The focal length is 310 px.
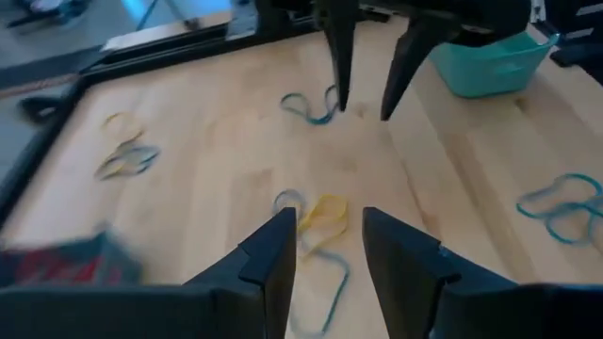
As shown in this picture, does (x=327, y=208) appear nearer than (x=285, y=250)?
No

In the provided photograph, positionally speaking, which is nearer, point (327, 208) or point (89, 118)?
point (327, 208)

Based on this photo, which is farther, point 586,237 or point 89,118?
point 89,118

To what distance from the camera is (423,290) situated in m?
0.068

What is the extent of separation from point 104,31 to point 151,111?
3421 mm

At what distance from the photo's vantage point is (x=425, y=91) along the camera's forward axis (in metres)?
0.376

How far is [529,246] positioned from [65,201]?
0.507 meters

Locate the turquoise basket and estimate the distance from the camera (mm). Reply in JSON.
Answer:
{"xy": [490, 58], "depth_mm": 304}

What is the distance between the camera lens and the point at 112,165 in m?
0.411

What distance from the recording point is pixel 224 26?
55.8cm

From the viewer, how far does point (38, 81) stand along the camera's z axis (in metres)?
2.659

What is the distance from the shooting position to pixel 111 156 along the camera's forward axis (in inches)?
16.63

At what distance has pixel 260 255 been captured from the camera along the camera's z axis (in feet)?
0.229

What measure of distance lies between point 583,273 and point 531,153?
11.7 centimetres

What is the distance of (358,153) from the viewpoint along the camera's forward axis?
1.112ft

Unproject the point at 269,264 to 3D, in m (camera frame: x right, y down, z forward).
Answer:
(-0.007, 0.020, 0.066)

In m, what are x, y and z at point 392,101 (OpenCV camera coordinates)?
(0.067, -0.054, 0.232)

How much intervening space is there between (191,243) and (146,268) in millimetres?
50
